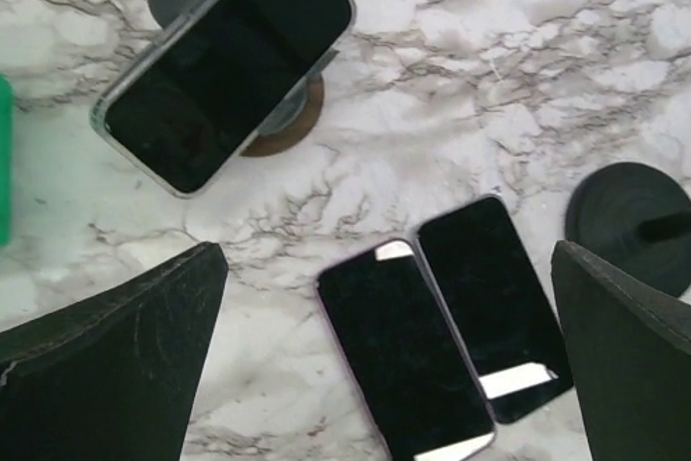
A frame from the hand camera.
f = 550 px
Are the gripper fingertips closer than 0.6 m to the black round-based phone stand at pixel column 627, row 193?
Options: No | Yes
Yes
